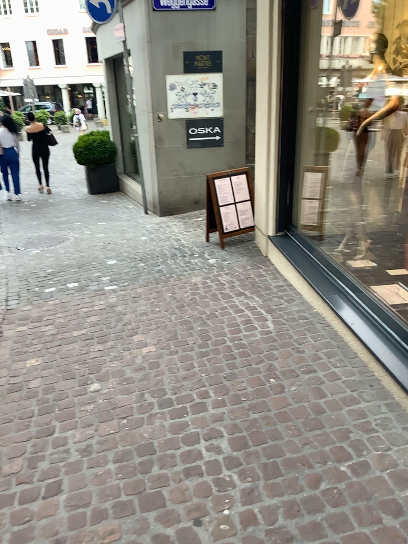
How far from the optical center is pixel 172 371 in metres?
2.84

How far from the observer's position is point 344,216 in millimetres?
4484

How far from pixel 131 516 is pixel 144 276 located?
295cm

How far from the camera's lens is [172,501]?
1.88m

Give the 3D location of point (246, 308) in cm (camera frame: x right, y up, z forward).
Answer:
(35, -34, 365)

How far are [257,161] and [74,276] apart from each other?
2.23m

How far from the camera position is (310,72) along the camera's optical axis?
4.09 m

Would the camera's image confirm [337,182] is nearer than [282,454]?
No

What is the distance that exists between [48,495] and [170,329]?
1.60 meters

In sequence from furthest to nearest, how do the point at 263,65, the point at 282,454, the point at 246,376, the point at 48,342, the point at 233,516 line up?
the point at 263,65
the point at 48,342
the point at 246,376
the point at 282,454
the point at 233,516

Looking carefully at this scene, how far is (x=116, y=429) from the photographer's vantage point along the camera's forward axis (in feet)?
7.68

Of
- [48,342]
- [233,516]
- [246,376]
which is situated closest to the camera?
[233,516]

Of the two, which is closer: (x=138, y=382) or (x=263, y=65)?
(x=138, y=382)

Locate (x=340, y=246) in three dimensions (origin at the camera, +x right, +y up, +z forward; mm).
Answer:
(1183, 169, 3904)

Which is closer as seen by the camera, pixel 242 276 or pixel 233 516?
pixel 233 516

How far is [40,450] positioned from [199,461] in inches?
31.7

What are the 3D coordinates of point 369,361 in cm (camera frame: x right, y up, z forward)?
(99, -57, 268)

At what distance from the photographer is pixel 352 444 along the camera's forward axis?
6.88 feet

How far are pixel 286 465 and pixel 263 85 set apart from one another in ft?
11.2

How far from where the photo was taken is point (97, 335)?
135 inches

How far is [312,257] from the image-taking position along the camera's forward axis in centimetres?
385

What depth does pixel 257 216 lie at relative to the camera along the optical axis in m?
4.84

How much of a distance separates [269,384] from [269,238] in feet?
7.60
